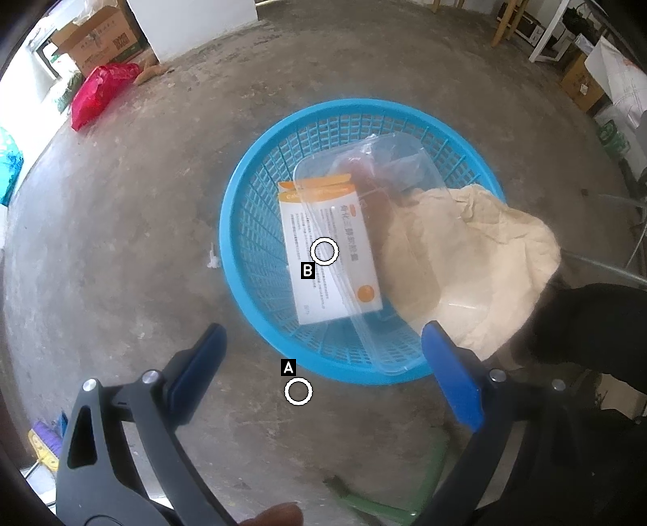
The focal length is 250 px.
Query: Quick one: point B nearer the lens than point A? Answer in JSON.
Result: {"result": true}
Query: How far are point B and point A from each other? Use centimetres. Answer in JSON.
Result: {"result_cm": 27.0}
